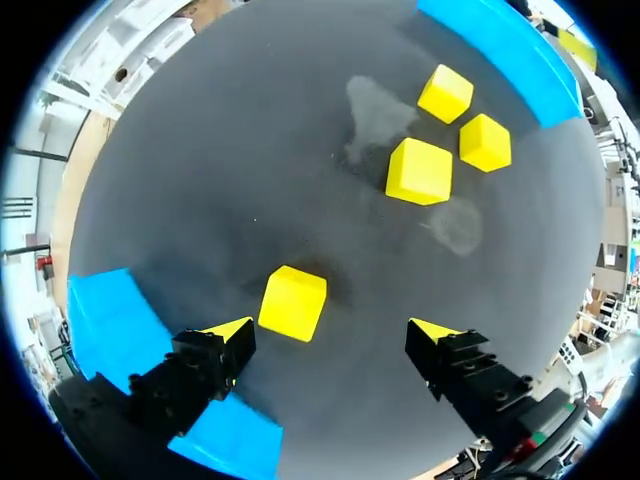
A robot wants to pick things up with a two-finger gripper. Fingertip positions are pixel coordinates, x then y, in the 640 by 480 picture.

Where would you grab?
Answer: [[408, 124], [416, 239]]

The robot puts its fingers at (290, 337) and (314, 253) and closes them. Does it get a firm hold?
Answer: Yes

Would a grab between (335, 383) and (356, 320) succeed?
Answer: No

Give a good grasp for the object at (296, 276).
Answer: [[256, 283], [337, 308]]

